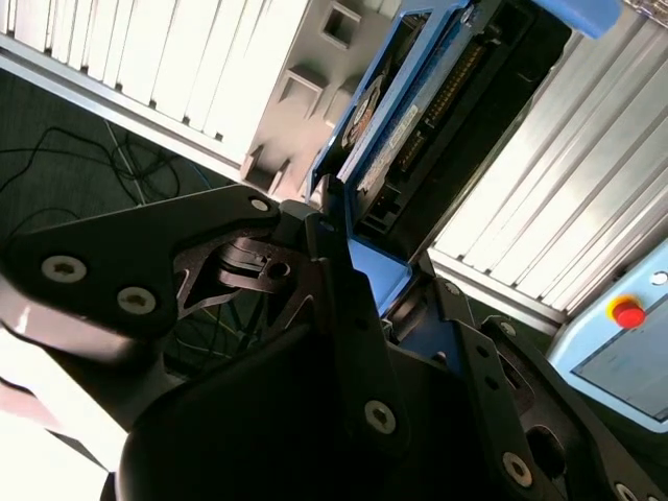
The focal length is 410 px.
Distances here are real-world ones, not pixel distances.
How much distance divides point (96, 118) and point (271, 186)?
3.875ft

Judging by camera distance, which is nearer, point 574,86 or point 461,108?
point 461,108

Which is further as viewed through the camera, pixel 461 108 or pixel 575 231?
pixel 575 231

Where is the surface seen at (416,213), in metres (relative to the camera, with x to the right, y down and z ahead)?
(0.027, -0.011, 0.132)

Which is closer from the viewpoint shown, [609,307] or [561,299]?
[609,307]

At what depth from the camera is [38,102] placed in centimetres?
131.6

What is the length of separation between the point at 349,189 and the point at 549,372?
0.292 feet

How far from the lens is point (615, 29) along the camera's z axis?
0.38 metres

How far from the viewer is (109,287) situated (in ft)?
0.22

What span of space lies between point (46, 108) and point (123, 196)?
0.35 meters

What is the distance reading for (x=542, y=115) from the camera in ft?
1.38

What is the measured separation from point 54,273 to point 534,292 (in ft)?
1.80

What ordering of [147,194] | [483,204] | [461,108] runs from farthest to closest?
[147,194] → [483,204] → [461,108]

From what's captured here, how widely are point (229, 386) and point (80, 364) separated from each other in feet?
0.08

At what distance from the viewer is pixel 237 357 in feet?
0.24

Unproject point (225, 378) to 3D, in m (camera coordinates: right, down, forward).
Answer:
(-0.018, 0.022, 0.068)

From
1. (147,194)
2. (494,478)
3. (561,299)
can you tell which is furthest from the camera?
(147,194)

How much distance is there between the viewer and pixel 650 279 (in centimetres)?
45.9

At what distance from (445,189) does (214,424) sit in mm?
96

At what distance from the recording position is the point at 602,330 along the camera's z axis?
0.50 metres

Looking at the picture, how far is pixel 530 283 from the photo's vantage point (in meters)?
0.52

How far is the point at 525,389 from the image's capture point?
10.7 cm

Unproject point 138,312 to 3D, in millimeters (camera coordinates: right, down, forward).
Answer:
(-31, 10, 66)
